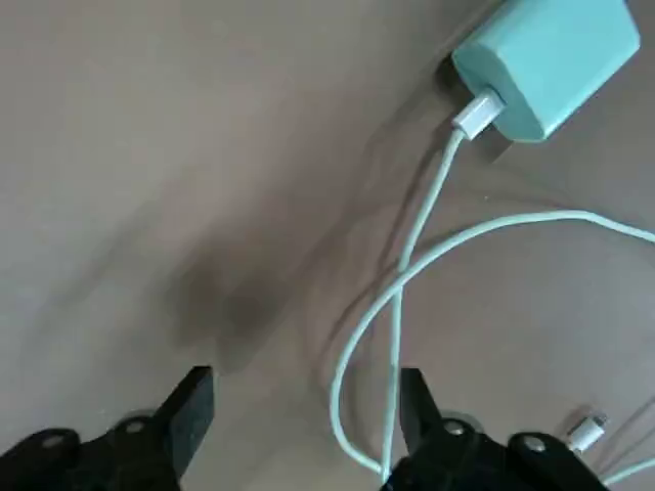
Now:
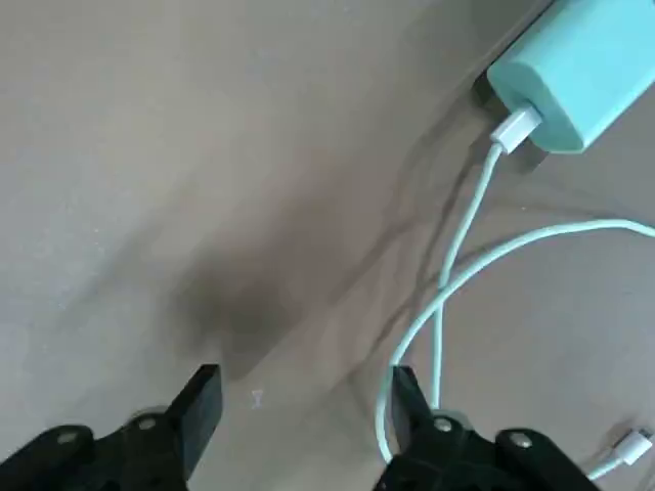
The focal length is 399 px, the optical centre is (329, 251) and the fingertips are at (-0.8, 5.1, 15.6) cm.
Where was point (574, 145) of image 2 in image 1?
[535, 134]
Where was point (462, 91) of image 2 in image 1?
[426, 74]
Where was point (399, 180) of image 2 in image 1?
[360, 163]
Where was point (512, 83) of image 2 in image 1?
[475, 67]
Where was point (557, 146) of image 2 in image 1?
[518, 134]
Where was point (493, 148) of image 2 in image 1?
[455, 134]
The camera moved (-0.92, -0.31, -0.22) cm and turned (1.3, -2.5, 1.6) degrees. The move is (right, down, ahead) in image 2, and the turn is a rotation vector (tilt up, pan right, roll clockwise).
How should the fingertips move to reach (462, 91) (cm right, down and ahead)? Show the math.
Same point in image 1: (426, 74)
Lens distortion: small
With the camera's turn undone = (426, 74) rotated by (-1.3, 2.5, -1.6) degrees = (439, 80)
Disparity in x = 439 - 462 = -23 px
Pixels from centre = 439 - 329 = 110 px
Depth = (focal length * move right - pixels from centre * move ahead) / disparity = (399 * (-0.92) - 110 * (-0.22)) / (-23) = (-367.08 - (-24.2)) / (-23) = -342.88 / (-23) = 14.9 cm
Right of the camera = (x - centre x) * depth / focal length = (462 - 329) * 14.9 / 399 = 5.0 cm
Down from the camera = (y - centre y) * depth / focal length = (91 - 251) * 14.9 / 399 = -6.0 cm
From the fingertips = (right, down, depth) - fingertips = (5.0, -6.0, 14.9) - (-0.8, 5.1, 15.6) = (5.8, -11.1, -0.7) cm
Between the fingers? no
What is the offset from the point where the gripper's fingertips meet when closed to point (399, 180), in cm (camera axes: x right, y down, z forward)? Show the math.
Same point in image 1: (360, 163)
Lens distortion: small
With the camera's turn undone = (360, 163) rotated by (-1.3, 2.5, -1.6) degrees = (375, 171)
Disparity in x = 375 - 399 = -24 px
Pixels from centre = 375 - 329 = 46 px
Depth = (focal length * move right - pixels from centre * move ahead) / disparity = (399 * (-0.92) - 46 * (-0.22)) / (-24) = (-367.08 - (-10.12)) / (-24) = -356.96 / (-24) = 14.9 cm
Right of the camera = (x - centre x) * depth / focal length = (399 - 329) * 14.9 / 399 = 2.6 cm
Down from the camera = (y - centre y) * depth / focal length = (180 - 251) * 14.9 / 399 = -2.7 cm
From the fingertips = (right, down, depth) - fingertips = (2.6, -2.7, 14.9) - (-0.8, 5.1, 15.6) = (3.4, -7.8, -0.7) cm
Between the fingers? no
